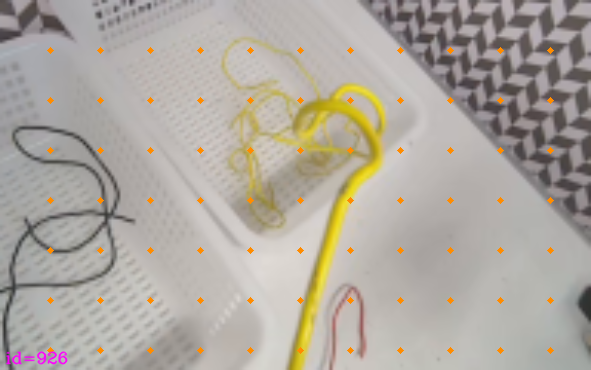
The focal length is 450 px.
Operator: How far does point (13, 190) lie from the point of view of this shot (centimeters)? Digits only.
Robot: 43.7
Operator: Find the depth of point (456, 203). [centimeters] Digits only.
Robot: 59.7
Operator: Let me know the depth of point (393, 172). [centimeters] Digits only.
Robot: 59.3
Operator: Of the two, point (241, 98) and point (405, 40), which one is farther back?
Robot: point (405, 40)
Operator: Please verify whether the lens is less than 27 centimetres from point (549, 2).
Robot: no
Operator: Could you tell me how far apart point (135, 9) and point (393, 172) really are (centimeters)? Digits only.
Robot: 37.3
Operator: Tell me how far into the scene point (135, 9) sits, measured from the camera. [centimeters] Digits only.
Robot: 52.7
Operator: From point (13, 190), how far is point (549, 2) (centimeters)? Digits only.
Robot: 66.0
